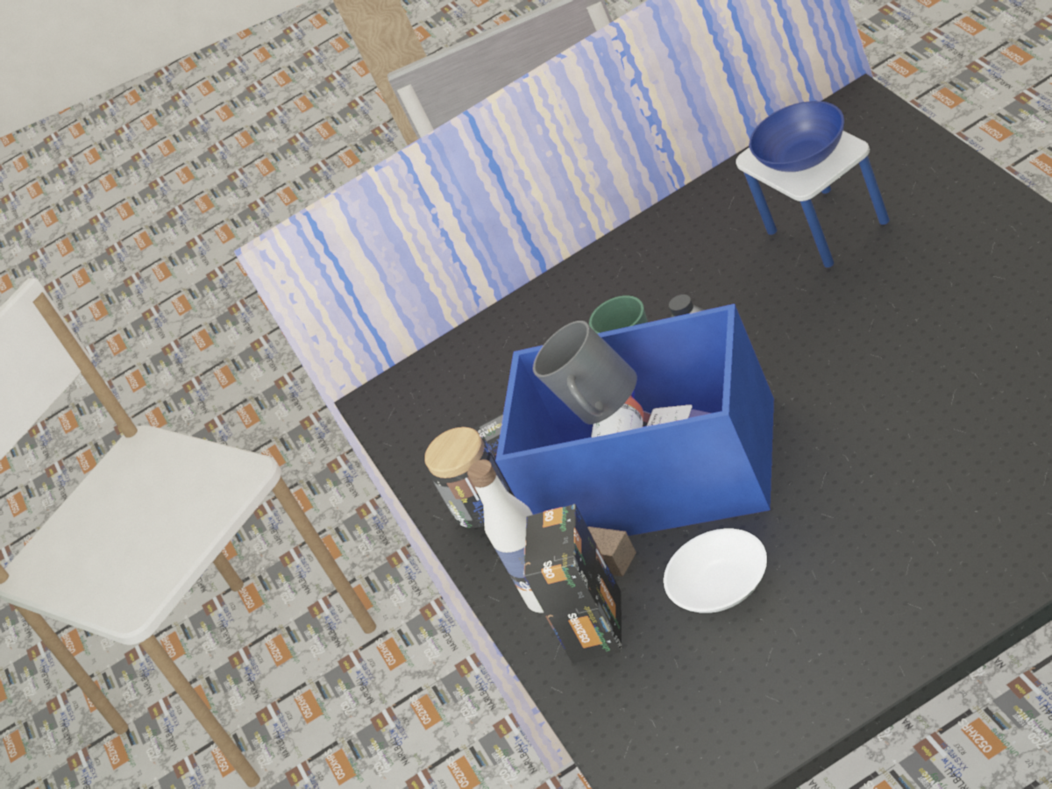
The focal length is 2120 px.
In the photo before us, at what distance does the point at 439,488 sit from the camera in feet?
9.055

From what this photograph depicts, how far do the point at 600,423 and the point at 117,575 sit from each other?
55.67 inches

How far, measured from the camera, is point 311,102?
18.662ft

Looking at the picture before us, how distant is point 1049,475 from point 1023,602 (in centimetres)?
19.3

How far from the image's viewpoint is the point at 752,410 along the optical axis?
8.646 ft

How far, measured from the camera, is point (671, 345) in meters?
2.707

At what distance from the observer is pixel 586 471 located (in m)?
2.606

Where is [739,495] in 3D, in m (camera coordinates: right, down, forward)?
(0.263, 0.125, 2.607)

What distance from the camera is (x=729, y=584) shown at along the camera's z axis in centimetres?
254.9

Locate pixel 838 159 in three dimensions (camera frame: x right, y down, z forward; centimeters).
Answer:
(42.1, -31.6, 285.4)

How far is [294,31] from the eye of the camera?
6.013 metres

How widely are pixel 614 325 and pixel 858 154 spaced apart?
40.0cm

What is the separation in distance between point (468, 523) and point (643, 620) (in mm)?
328

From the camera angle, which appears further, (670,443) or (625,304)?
(625,304)

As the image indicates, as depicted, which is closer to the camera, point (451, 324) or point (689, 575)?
point (689, 575)

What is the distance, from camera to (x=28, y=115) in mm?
6193

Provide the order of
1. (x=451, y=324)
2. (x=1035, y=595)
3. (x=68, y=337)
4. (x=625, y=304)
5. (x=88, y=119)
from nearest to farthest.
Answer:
(x=1035, y=595)
(x=625, y=304)
(x=451, y=324)
(x=68, y=337)
(x=88, y=119)
